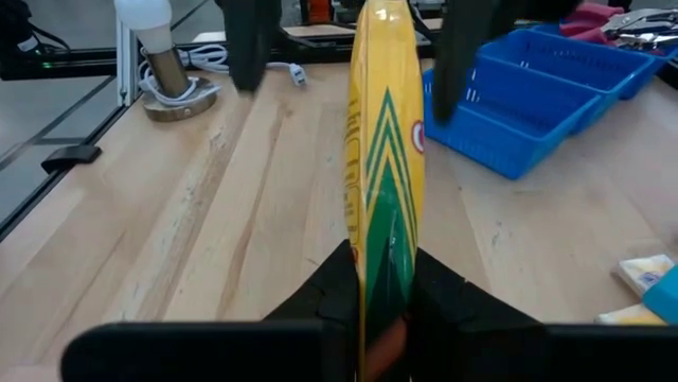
closest to lens, pixel (x=314, y=79) or pixel (x=372, y=325): Pixel (x=372, y=325)
distance pixel (x=553, y=132) to pixel (x=224, y=143): 0.336 m
pixel (x=177, y=237) observed depth: 0.298 m
farther of pixel (x=224, y=143) and pixel (x=553, y=132): Pixel (x=224, y=143)
dist pixel (x=384, y=341) to pixel (x=314, y=79): 0.487 m
